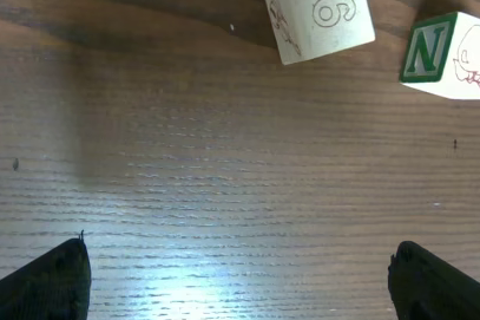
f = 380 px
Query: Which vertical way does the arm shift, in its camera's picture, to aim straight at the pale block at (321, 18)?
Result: Up.
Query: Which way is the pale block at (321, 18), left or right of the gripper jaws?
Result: Right.
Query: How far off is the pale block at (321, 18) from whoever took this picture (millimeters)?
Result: 140mm.
